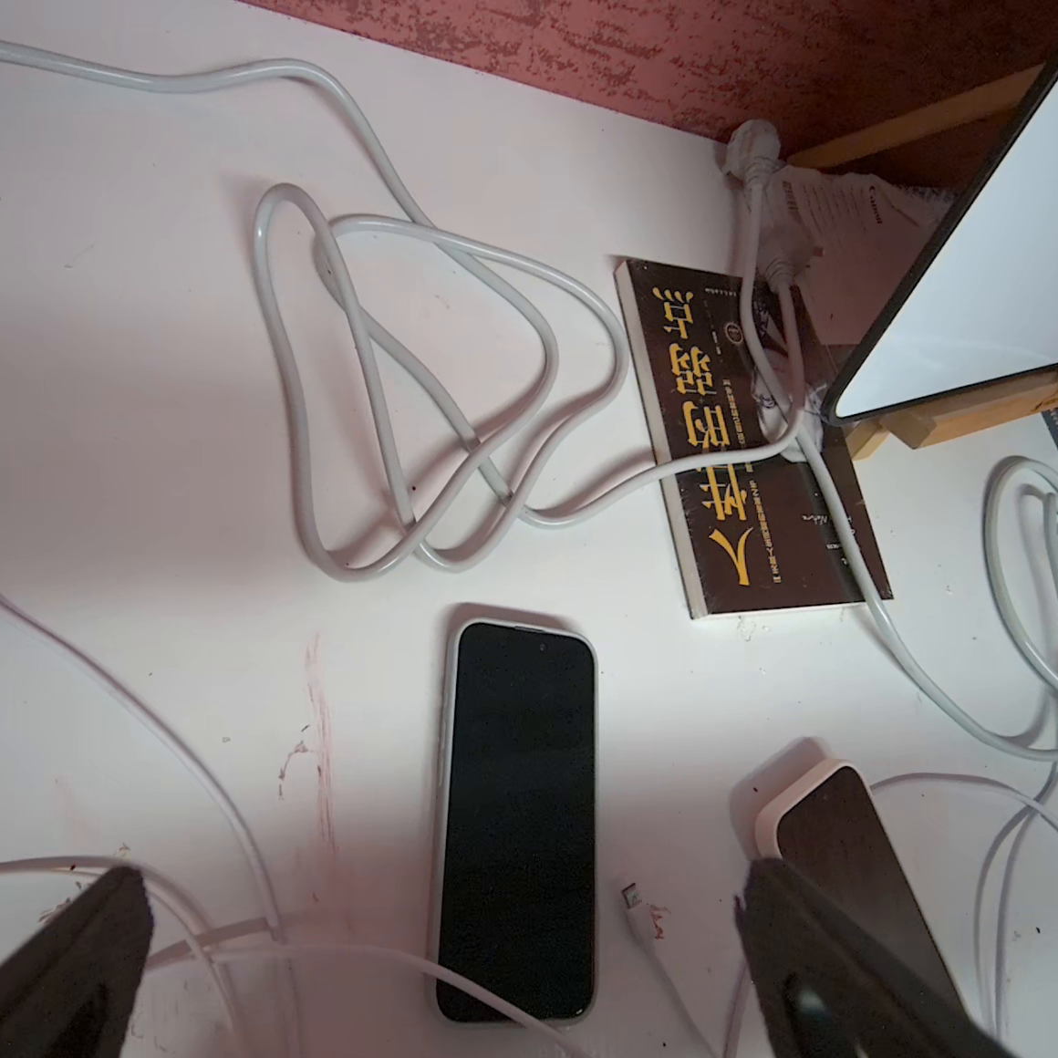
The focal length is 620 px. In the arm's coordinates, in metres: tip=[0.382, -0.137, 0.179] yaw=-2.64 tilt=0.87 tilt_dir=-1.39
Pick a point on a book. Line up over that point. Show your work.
Book: pixel (759, 553)
Where the gripper would land: (302, 822)
Offset right in the picture ≈ 0.241 m
Offset up in the picture ≈ 0.126 m
Picture right, in the arm's axes = (cos(yaw), sin(yaw)) = (cos(-2.64), sin(-2.64)) = (-0.877, -0.481)
Picture up, in the arm's axes = (-sin(yaw), cos(yaw)) = (0.481, -0.877)
Move = offset right * picture right + offset up * picture up = 0.241 * (-0.877, -0.481) + 0.126 * (0.481, -0.877) = (-0.151, -0.226) m
Goal = tip + move = (0.382, -0.137) + (-0.151, -0.226) = (0.231, -0.363) m
Distance to move = sqrt((-0.151)^2 + (-0.226)^2) = 0.272 m
Lined up to begin with (within 0.02 m)? 0.272 >= 0.02, so no
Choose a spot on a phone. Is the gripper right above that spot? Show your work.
Phone: pixel (516, 883)
Where the gripper would land: (302, 822)
Offset right in the picture ≈ 0.088 m
Offset up in the picture ≈ -0.023 m
Picture right, in the arm's axes = (cos(yaw), sin(yaw)) = (cos(-2.64), sin(-2.64)) = (-0.877, -0.481)
Picture up, in the arm's axes = (-sin(yaw), cos(yaw)) = (0.481, -0.877)
Move = offset right * picture right + offset up * picture up = 0.088 * (-0.877, -0.481) + (-0.023) * (0.481, -0.877) = (-0.088, -0.022) m
Goal = tip + move = (0.382, -0.137) + (-0.088, -0.022) = (0.294, -0.159) m
Distance to move = sqrt((-0.088)^2 + (-0.022)^2) = 0.091 m
Lined up (within 0.02 m)? 0.091 >= 0.02, so no
